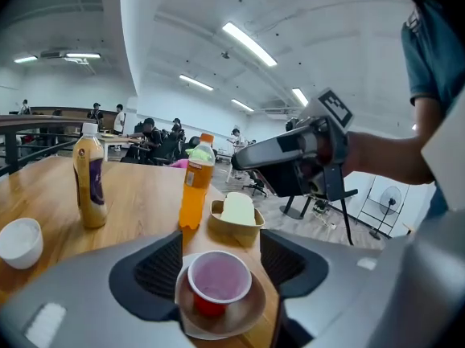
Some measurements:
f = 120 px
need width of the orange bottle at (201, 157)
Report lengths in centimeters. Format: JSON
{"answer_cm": 5.6}

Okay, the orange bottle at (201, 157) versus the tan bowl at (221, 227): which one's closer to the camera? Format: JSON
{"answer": "orange bottle"}

